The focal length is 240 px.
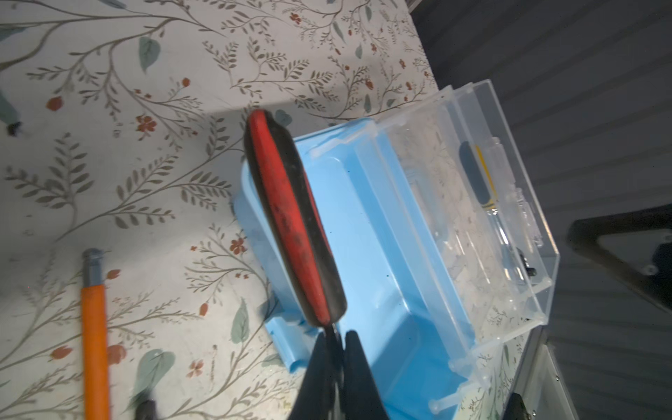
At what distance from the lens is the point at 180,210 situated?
0.186 m

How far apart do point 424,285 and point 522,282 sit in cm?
11.3

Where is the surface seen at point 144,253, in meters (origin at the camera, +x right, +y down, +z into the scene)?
(-0.138, 0.029, 0.169)

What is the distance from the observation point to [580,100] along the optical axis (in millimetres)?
395

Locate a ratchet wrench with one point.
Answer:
(291, 225)

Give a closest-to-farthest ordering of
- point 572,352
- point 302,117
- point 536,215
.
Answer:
point 302,117 < point 536,215 < point 572,352

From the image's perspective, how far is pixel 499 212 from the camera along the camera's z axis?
0.232 m

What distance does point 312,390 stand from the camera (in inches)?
2.56

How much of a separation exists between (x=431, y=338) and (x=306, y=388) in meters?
0.277

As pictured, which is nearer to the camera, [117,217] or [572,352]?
[117,217]

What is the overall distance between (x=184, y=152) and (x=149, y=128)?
0.093 ft

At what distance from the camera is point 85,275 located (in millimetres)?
145

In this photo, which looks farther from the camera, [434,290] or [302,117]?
[302,117]

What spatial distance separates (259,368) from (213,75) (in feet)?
0.818

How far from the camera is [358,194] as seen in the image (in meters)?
0.292

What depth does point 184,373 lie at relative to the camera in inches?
6.61

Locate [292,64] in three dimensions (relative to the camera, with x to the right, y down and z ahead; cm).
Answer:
(-5.3, -16.2, 28.1)

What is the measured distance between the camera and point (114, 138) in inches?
6.77
